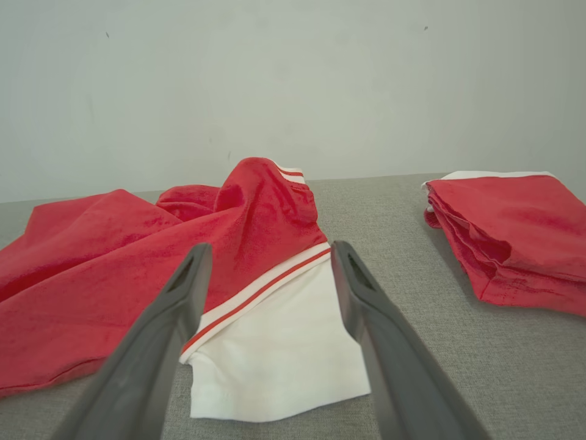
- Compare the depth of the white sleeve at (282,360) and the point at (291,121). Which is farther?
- The point at (291,121).
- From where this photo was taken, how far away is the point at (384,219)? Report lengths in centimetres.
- 32.9 cm.
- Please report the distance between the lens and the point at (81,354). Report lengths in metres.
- 0.178 m.
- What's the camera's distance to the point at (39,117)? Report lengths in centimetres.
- 60.1 cm.
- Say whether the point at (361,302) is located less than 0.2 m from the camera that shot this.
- Yes.
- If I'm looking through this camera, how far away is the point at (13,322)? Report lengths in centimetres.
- 18.4 cm.
